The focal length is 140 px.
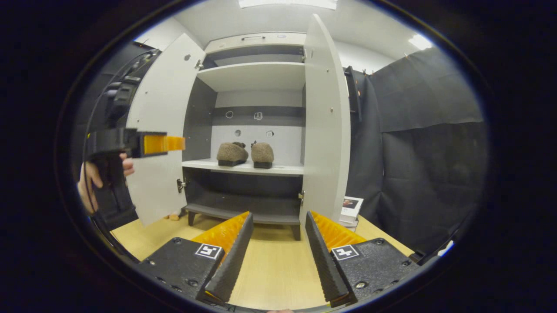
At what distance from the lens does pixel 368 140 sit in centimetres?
92.8

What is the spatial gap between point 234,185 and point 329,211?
1.913ft

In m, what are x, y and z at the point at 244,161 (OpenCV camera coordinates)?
(-0.139, 0.009, 0.557)

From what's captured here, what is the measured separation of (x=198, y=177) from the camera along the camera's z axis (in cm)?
56.2

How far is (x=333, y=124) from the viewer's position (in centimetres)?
20.5

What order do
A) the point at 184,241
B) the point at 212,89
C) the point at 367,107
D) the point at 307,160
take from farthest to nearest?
the point at 367,107 > the point at 212,89 > the point at 307,160 > the point at 184,241

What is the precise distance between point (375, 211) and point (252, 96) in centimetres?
137.1

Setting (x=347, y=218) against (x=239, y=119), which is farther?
(x=239, y=119)

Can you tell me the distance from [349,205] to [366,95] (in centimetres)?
102.3

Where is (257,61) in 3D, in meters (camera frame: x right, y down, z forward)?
(-0.108, -0.574, 0.540)

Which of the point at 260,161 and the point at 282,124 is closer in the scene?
the point at 260,161

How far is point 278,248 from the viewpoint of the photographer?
396 mm

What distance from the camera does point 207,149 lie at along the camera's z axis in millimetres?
662

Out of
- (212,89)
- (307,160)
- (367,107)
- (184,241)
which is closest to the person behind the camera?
(184,241)

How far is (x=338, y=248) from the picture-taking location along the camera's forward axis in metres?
0.066

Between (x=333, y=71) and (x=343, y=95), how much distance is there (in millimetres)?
60

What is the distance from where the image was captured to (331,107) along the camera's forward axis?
20.8 centimetres

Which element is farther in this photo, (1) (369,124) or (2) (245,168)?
(1) (369,124)

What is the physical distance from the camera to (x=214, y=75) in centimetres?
46.5

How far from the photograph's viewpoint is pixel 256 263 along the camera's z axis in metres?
0.308

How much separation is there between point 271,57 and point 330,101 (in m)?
0.560

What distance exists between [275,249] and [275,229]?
139mm

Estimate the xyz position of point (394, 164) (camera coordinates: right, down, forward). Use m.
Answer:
(0.884, 0.040, 0.796)
